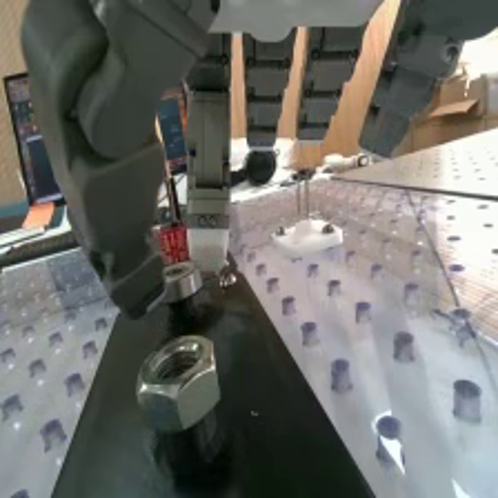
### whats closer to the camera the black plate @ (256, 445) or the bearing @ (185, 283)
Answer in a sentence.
From the camera's viewpoint, the closer of the black plate @ (256, 445) and the bearing @ (185, 283) is the black plate.

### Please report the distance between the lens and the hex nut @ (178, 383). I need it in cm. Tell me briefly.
The depth of the hex nut @ (178, 383) is 6.8 cm.

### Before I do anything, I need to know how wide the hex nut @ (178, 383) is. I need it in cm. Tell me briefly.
The true width of the hex nut @ (178, 383) is 1.8 cm.

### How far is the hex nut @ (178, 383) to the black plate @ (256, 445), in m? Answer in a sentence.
The distance from the hex nut @ (178, 383) to the black plate @ (256, 445) is 0.022 m.

